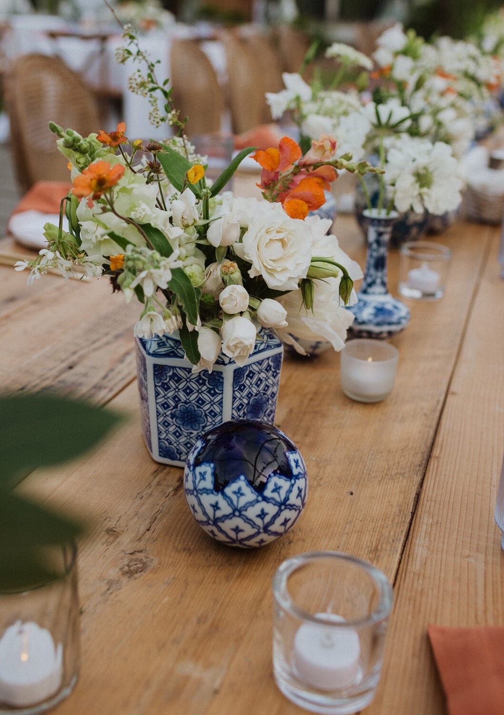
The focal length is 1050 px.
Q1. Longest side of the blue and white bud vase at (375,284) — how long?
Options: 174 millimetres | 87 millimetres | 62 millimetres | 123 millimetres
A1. 123 millimetres

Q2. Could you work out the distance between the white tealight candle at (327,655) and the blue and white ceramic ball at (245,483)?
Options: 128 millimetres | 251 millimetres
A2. 128 millimetres

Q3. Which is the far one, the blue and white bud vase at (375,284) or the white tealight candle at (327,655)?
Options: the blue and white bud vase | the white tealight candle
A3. the blue and white bud vase

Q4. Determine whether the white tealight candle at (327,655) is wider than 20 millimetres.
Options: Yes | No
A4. Yes

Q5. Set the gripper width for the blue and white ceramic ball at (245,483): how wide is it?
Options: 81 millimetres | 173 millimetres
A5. 81 millimetres

